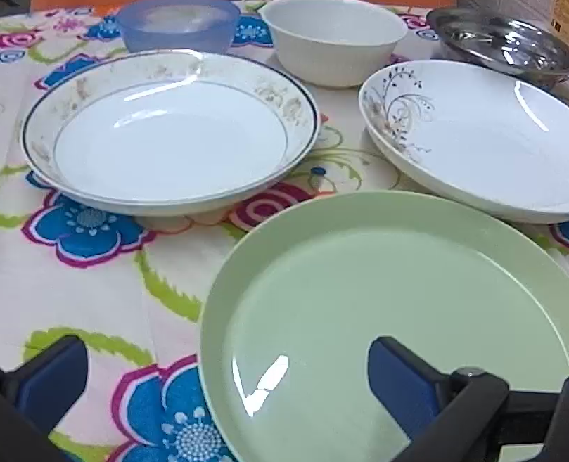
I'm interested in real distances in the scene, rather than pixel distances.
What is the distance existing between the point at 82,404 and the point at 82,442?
0.02 metres

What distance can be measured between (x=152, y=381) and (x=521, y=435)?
148 millimetres

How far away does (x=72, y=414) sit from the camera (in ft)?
0.60

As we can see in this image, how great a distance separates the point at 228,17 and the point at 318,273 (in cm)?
26.4

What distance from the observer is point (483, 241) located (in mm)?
264

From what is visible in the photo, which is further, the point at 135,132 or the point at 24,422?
the point at 135,132

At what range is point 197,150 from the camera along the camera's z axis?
0.32 meters

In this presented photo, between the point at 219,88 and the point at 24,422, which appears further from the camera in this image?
the point at 219,88

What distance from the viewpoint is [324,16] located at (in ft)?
1.42

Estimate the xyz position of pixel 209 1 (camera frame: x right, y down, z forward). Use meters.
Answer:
(-0.062, -0.200, 0.422)

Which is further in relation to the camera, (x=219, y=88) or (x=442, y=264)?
(x=219, y=88)

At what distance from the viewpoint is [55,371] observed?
0.11 metres

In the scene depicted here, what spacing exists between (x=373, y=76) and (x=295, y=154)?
0.11 meters

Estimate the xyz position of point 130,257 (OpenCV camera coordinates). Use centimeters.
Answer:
(-7.5, 1.3, 24.9)

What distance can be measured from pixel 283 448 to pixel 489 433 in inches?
4.53

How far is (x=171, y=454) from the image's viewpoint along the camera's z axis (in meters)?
0.18

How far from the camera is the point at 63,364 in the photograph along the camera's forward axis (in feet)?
0.39

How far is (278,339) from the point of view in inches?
8.71

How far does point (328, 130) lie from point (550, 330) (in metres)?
0.20

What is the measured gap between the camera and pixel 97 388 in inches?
7.65

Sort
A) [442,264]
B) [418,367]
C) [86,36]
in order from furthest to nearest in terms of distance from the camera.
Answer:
1. [86,36]
2. [442,264]
3. [418,367]

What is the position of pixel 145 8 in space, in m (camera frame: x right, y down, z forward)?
(-0.116, -0.190, 0.408)

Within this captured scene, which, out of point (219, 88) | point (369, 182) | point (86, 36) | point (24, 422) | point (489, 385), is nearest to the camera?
point (24, 422)
